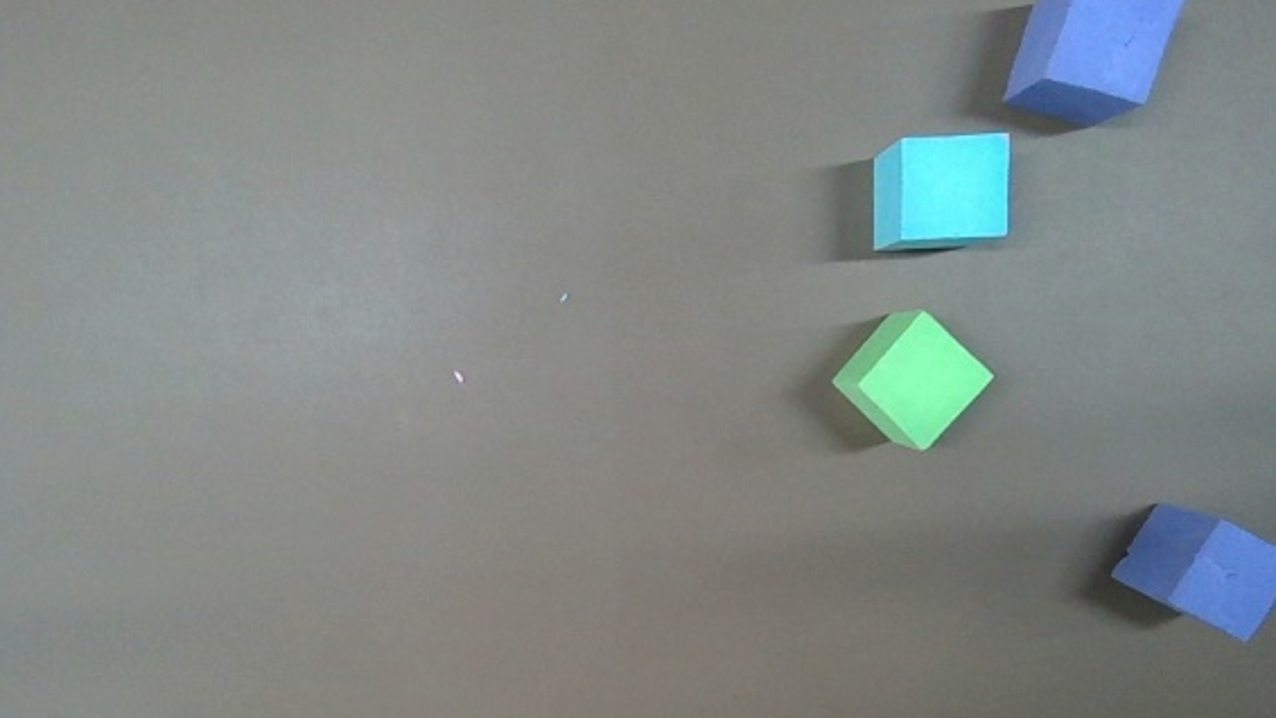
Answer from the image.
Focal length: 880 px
Sorting the green block at (911, 375) and the light blue block at (942, 188) by pixel row counted from the top, largest first, which ends up first in the list: the green block at (911, 375) or the light blue block at (942, 188)?
Answer:
the green block
If you cropped rows off the top of the photo one at a time, which of the light blue block at (942, 188) or the green block at (911, 375) would disappear first?
Answer:
the light blue block
To tow the light blue block at (942, 188) toward the nearer side edge of the picture, do you pull it left?
Answer:
no
